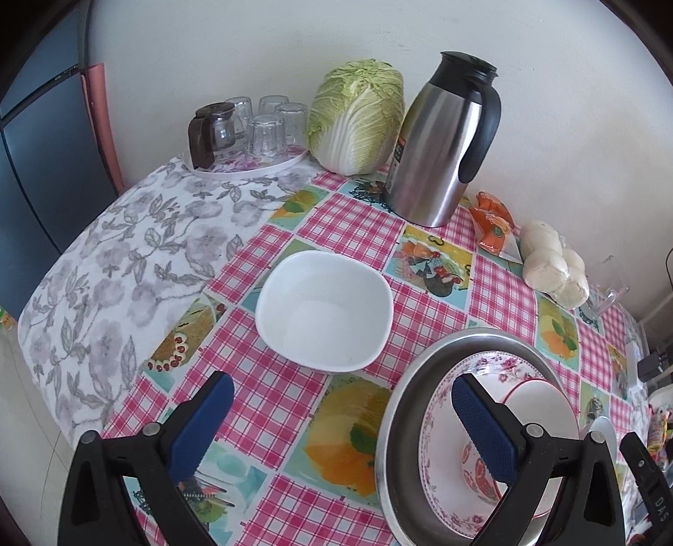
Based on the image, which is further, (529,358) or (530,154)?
(530,154)

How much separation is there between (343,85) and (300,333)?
33.4 centimetres

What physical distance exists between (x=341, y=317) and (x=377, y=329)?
0.062m

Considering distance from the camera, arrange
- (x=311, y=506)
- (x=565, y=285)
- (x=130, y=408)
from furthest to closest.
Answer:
(x=565, y=285), (x=130, y=408), (x=311, y=506)

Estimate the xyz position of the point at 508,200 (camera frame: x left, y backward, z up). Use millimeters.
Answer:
(-375, -471, 168)

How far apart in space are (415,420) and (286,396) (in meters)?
0.118

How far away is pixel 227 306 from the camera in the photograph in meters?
0.268

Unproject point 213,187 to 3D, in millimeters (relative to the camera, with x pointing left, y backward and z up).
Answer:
(211, -402, 151)

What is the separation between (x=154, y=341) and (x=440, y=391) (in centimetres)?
29.0

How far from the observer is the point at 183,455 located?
0.187ft

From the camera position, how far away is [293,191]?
41.0 cm

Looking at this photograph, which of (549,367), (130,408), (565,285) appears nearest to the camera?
(130,408)

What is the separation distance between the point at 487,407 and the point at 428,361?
12.9cm

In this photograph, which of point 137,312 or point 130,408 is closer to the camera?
point 130,408

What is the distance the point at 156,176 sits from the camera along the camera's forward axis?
1.374 ft

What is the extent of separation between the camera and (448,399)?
19.7 cm

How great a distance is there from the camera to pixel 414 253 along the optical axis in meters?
0.353

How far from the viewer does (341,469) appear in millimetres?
181

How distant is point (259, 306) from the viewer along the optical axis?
0.203m

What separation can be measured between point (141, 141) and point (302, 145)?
0.885 meters

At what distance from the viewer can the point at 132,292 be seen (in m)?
0.259

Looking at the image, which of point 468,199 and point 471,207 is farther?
point 468,199

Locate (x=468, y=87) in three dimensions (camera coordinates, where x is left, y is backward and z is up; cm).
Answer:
(-16.0, -23.5, 23.6)
